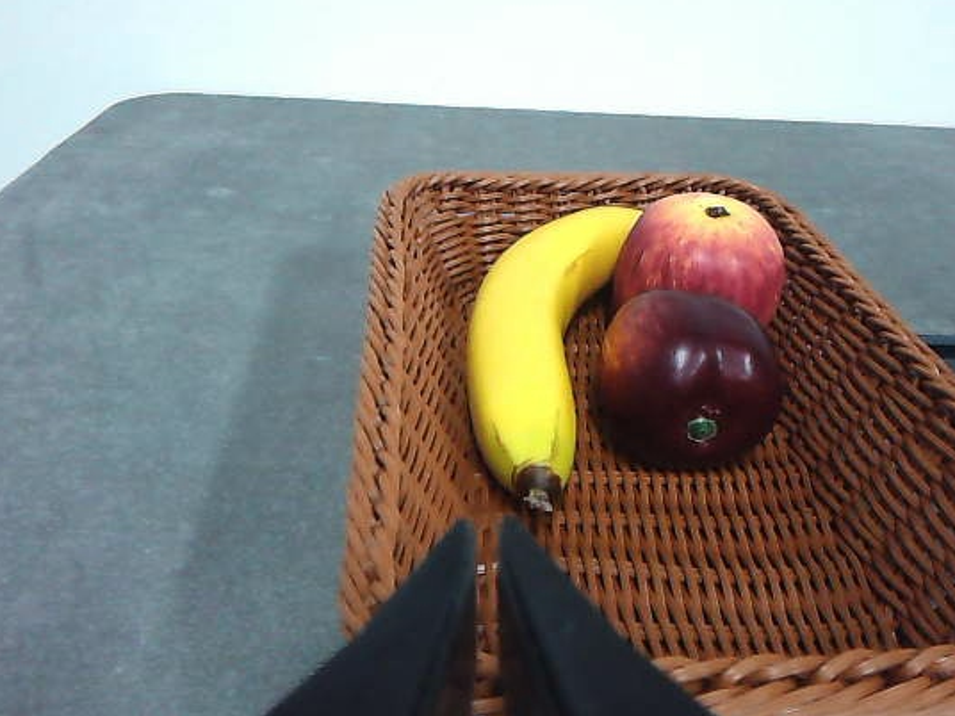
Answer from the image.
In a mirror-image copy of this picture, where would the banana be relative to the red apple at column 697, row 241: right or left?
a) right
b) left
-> a
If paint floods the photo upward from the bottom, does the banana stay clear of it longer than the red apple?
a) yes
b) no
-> b
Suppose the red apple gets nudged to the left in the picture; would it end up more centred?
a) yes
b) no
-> a
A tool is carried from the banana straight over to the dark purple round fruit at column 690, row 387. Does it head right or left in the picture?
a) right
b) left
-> a
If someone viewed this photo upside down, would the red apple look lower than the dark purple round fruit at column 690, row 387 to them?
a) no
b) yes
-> b
